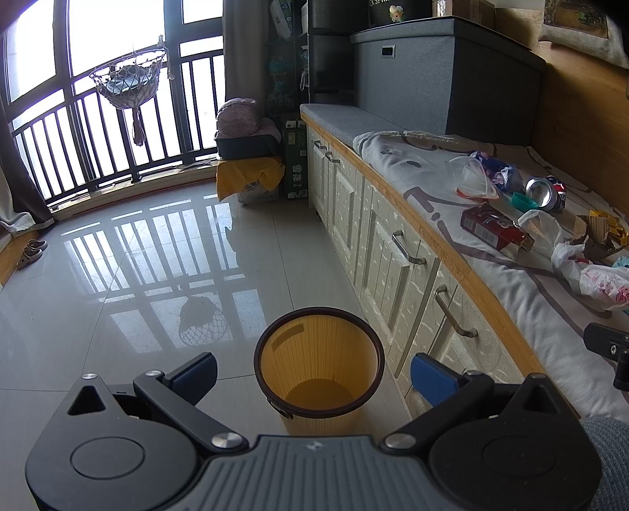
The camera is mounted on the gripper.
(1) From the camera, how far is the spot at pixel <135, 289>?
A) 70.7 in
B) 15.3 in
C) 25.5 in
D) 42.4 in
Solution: D) 42.4 in
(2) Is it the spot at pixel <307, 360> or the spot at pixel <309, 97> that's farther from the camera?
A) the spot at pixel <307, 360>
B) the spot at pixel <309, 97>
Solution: B) the spot at pixel <309, 97>
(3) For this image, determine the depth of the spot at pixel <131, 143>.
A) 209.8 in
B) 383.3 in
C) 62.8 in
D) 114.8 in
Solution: C) 62.8 in
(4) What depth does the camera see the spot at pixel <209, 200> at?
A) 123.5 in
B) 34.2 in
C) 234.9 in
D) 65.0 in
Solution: D) 65.0 in
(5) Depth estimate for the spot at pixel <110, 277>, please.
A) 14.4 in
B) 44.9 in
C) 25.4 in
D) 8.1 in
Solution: B) 44.9 in
